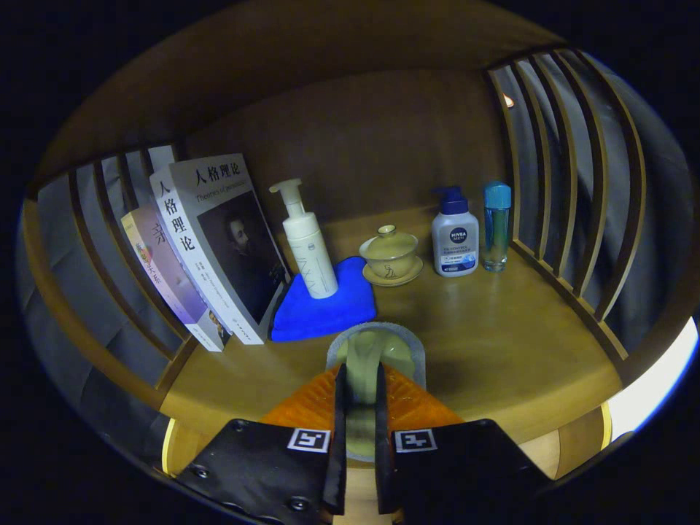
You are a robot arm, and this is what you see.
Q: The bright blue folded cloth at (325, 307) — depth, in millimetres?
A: 287mm
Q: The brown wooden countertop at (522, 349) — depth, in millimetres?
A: 172mm
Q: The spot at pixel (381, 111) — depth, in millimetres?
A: 274mm
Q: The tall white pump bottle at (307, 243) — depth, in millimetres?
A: 283mm
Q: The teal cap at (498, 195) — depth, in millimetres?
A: 233mm
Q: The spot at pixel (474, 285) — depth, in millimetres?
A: 285mm
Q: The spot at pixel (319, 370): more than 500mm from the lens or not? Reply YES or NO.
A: NO
